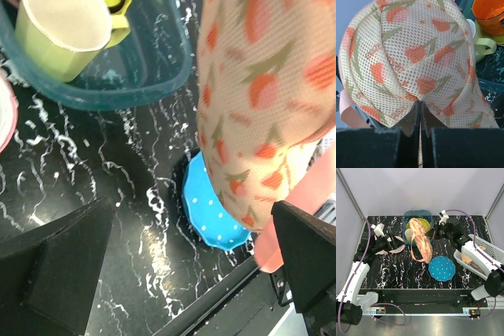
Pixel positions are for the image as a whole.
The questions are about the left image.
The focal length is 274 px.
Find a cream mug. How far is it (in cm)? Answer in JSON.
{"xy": [64, 35], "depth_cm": 25.9}
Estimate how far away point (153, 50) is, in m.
0.478
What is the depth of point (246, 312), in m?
0.520
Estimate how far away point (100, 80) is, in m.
0.400
